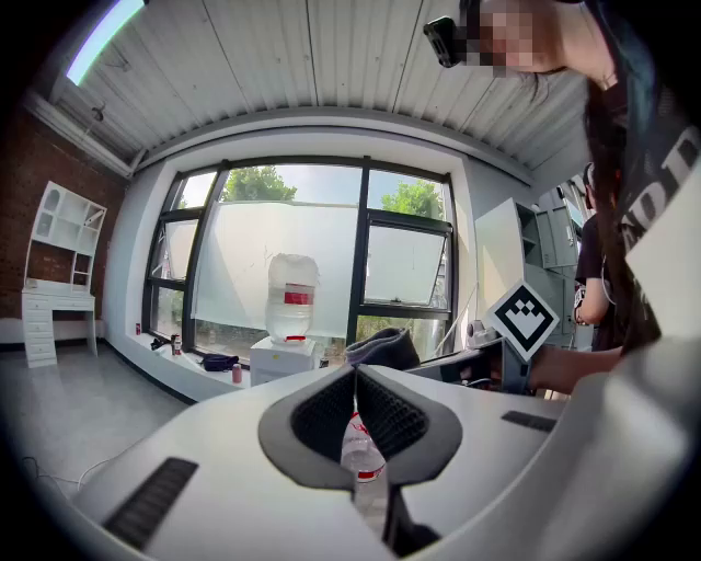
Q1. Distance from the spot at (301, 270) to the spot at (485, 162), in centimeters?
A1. 217.7 centimeters

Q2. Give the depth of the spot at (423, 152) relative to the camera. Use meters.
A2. 1.321 meters

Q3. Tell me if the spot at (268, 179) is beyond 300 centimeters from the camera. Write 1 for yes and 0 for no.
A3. 0

